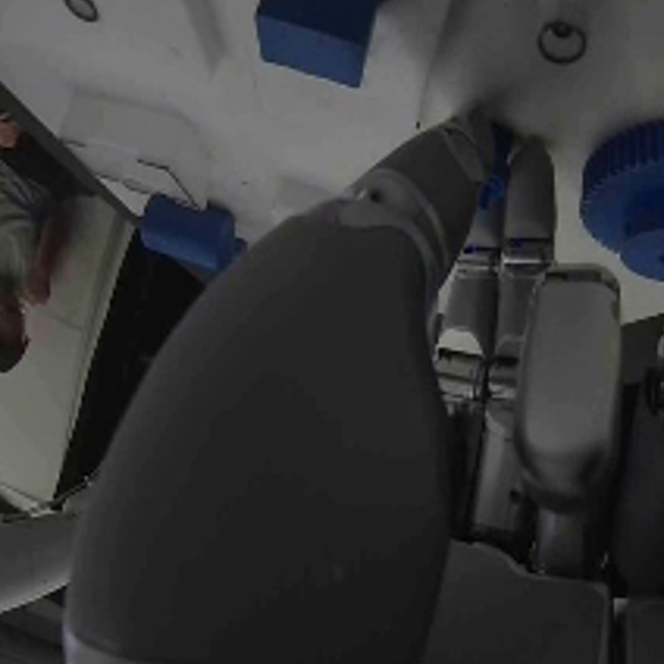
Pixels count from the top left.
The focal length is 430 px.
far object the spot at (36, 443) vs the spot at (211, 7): The spot at (36, 443)
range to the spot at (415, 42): 8.7 cm
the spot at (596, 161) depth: 10.6 cm
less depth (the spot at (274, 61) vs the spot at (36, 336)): The spot at (274, 61)
